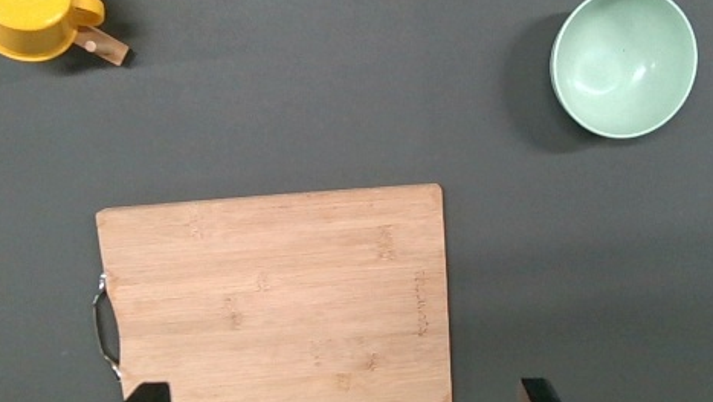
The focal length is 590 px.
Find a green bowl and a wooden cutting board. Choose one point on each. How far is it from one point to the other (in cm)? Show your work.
Green bowl: pixel (622, 61), depth ≈ 57.5 cm
Wooden cutting board: pixel (283, 311), depth ≈ 58.6 cm
Difference in the image plane ≈ 41.2 cm
Depth difference = 58.6 − 57.5 = 1.1 cm
Straight-line distance = √(difference in the image plane² + depth difference²) = √(41.2² + 1.1²) = 41.2 cm
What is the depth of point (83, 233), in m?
0.571
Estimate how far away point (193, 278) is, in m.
0.574
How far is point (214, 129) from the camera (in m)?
0.565
